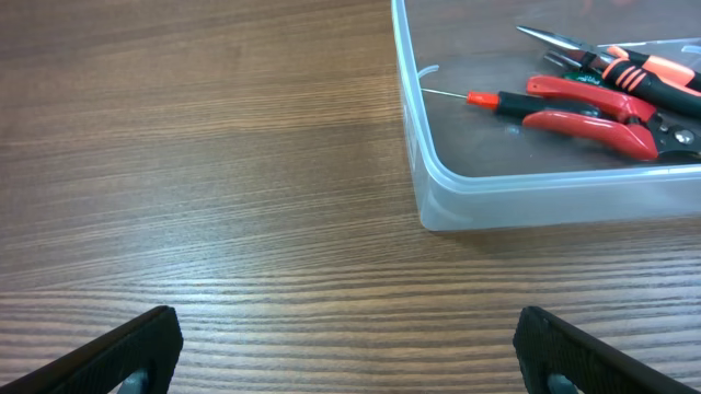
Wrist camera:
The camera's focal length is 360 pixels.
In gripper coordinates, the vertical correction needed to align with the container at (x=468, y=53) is 4.9cm up.
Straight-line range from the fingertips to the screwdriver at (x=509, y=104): 23.9cm.
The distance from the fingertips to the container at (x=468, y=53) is 30.1cm.
